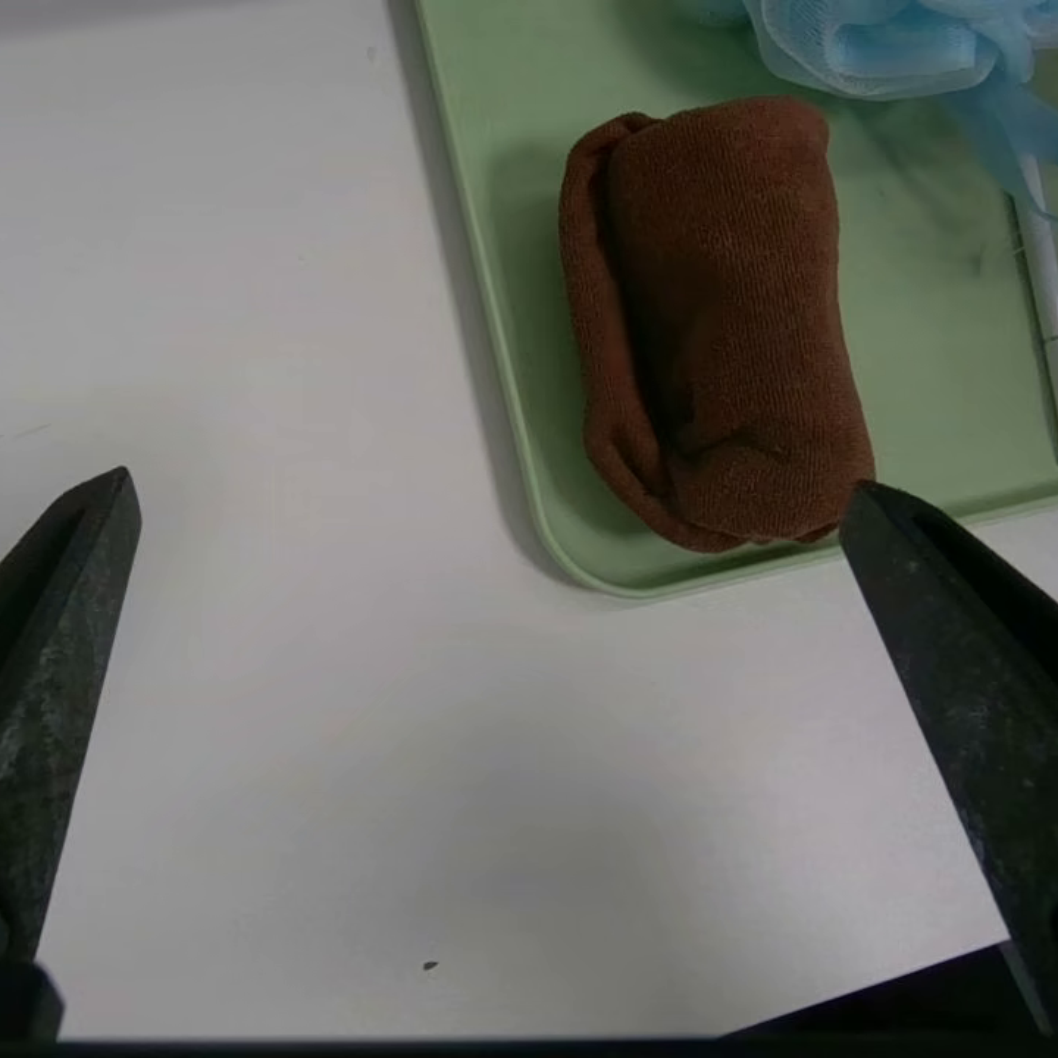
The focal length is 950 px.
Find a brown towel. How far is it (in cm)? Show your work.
Pixel: (700, 222)
Edges: (685, 112), (741, 543)
Apparent span = √((741 − 685)² + (543 − 112)²) = 435 px
Physical span ≈ 12.2 cm
Depth = focal length × physical span / apparent span = 950 × 12.2 / 435 = 26.6 cm
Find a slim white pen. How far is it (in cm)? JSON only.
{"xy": [1033, 225], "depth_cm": 34.4}
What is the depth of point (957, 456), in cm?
33.6
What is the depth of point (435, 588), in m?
0.30
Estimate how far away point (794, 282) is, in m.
0.25
